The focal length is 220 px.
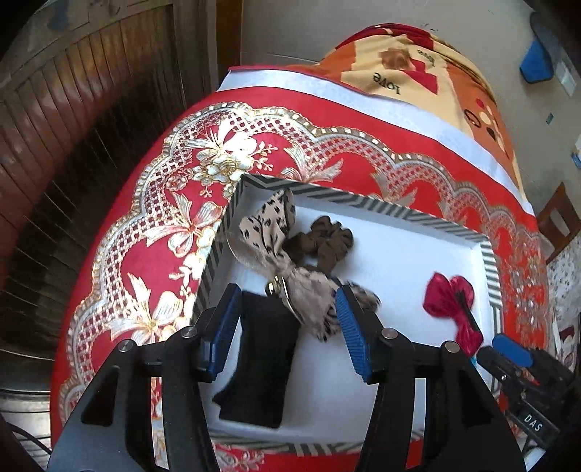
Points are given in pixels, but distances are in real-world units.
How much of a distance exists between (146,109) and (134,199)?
25.7 centimetres

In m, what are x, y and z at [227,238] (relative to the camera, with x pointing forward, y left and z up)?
(0.179, 0.049, -0.001)

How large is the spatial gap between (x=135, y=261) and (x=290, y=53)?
62.6 cm

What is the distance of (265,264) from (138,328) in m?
0.13

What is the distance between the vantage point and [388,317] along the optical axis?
190 mm

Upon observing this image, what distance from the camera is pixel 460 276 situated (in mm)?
203

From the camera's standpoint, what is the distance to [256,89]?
26.9 centimetres

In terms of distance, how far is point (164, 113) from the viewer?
0.39 metres

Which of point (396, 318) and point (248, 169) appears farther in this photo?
point (248, 169)

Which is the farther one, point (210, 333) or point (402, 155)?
point (402, 155)

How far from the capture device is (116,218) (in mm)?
202

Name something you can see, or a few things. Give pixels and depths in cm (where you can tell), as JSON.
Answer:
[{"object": "leopard-print bow", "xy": [291, 269], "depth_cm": 16.8}, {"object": "brown scrunchie", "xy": [327, 243], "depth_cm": 19.3}, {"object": "wooden chair", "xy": [559, 222]}]

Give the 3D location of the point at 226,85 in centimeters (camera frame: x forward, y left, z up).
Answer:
(28.6, 9.7, 24.1)

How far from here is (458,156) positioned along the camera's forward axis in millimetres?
261

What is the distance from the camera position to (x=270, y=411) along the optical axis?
119 millimetres

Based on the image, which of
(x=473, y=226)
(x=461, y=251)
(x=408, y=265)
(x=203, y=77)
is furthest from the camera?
(x=203, y=77)

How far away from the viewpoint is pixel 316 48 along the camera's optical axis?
1.438ft

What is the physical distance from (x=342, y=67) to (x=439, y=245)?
320 millimetres
